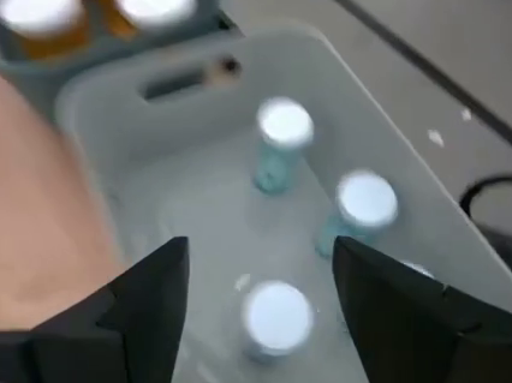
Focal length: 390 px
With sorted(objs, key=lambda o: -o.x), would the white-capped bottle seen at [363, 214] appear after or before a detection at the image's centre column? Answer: Before
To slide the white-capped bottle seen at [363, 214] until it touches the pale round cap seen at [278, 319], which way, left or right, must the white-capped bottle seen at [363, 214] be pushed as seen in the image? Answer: Left
